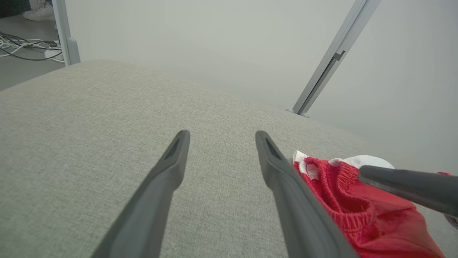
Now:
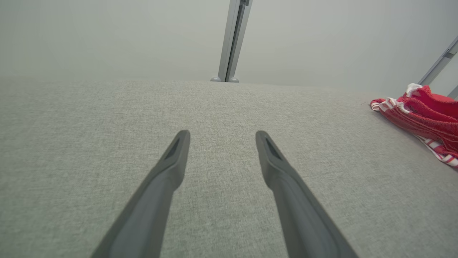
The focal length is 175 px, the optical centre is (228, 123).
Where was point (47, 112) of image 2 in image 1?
[211, 107]
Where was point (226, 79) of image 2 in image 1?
[298, 112]
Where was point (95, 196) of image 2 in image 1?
[246, 159]
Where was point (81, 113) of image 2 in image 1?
[228, 112]
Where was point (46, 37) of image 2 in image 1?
[186, 51]
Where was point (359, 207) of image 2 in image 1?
hidden
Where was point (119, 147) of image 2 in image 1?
[253, 139]
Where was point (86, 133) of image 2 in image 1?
[234, 125]
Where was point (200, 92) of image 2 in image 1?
[292, 121]
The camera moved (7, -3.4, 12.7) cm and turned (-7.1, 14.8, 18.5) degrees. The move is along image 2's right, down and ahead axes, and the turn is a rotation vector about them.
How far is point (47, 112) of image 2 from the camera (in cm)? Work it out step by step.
In image 1: (211, 107)
Lens distortion: too large to triangulate
Depth ≈ 18.6 cm
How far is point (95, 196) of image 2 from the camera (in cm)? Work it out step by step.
In image 1: (246, 159)
Lens distortion: small
Corrected for the turn = (246, 159) rotated by (7.1, -14.8, -18.5) degrees = (208, 137)
Parallax in x = 208 - 95 = 113 px
Pixels from centre = 208 - 228 = -20 px
Depth = (focal length * move right - pixels from centre * move ahead) / parallax = (175 * 7 - (-20) * 12.7) / 113 = (1225 - (-254)) / 113 = 1479 / 113 = 13.1 cm
